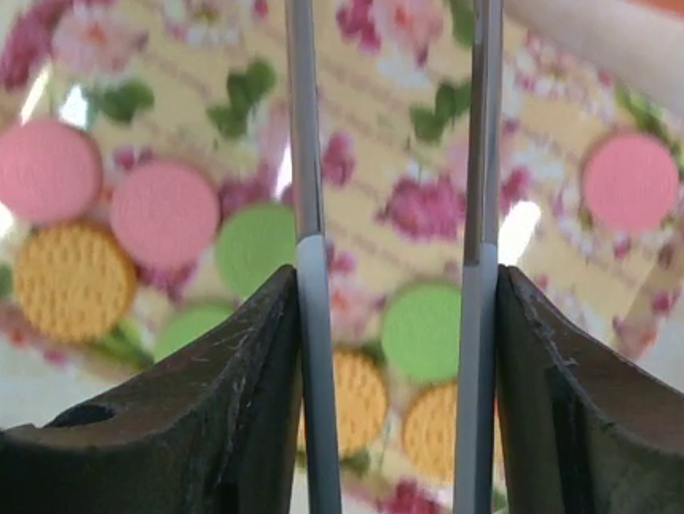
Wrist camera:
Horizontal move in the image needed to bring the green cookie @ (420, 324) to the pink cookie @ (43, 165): left.
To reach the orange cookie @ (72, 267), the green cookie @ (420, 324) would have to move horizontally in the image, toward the left.
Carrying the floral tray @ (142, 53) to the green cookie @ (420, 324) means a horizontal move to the right in the frame.
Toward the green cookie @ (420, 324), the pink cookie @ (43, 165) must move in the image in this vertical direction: down.
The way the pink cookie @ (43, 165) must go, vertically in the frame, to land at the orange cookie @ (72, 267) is down.
